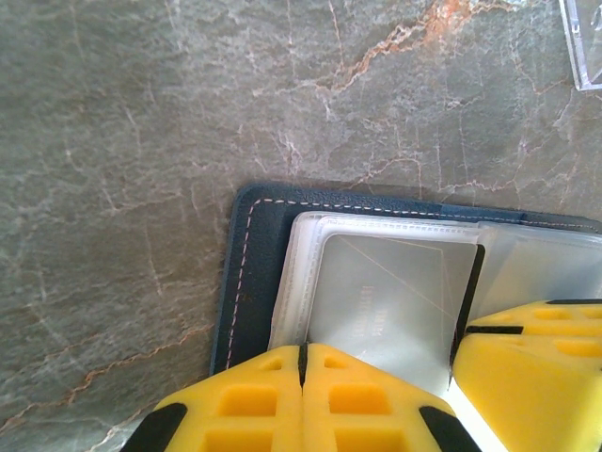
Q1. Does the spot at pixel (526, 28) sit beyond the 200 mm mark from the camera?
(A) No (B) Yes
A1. A

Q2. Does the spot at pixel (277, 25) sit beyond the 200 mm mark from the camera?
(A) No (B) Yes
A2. A

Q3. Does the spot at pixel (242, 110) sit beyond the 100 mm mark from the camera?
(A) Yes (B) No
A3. B

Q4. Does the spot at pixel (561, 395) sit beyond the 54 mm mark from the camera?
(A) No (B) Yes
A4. B

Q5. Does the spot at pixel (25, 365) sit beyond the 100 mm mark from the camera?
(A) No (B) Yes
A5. A

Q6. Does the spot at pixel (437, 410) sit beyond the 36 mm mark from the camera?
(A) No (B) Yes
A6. B

